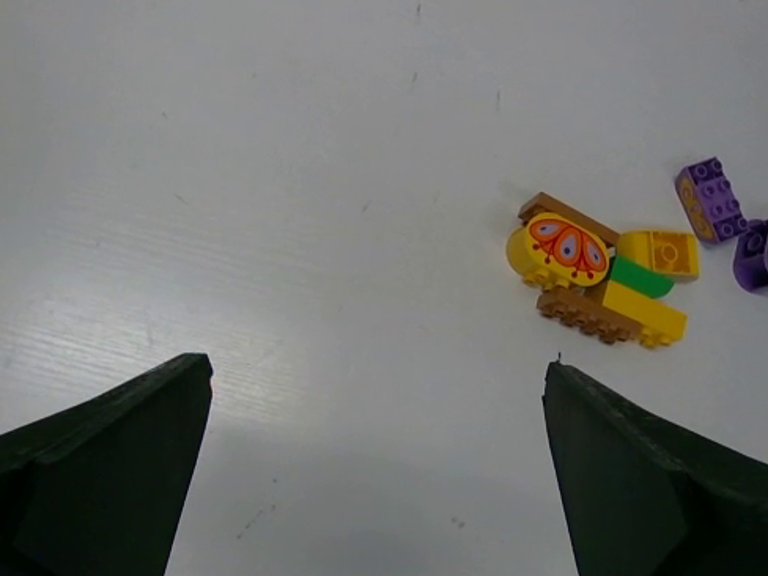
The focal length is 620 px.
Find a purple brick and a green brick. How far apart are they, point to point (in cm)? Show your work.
Purple brick: at (707, 197), depth ≈ 45.5 cm
Green brick: at (652, 284), depth ≈ 41.8 cm
Offset across the image ≈ 8.7 cm
Depth offset = 45.5 − 41.8 = 3.7 cm
Total distance = √(offset across the image² + depth offset²) = √(8.7² + 3.7²) = 9.5 cm
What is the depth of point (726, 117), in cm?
49.9
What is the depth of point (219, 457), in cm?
36.4
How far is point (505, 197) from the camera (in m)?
0.438
